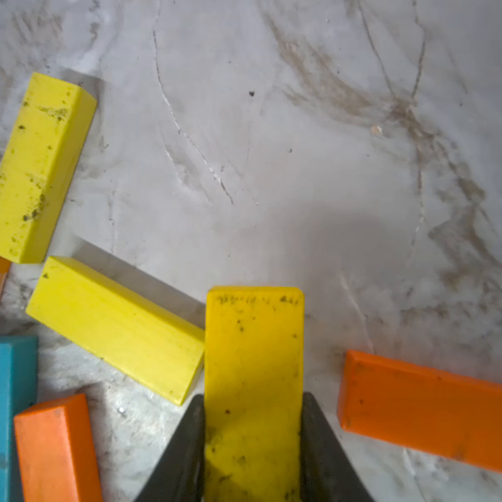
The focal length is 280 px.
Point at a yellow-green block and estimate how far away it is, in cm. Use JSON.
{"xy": [88, 307], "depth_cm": 13.3}
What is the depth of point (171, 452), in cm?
6.9
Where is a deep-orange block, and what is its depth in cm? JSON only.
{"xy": [51, 427], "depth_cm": 13.2}
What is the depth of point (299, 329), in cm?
8.4
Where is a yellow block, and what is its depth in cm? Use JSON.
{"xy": [255, 318], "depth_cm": 8.3}
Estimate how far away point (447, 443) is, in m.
0.111
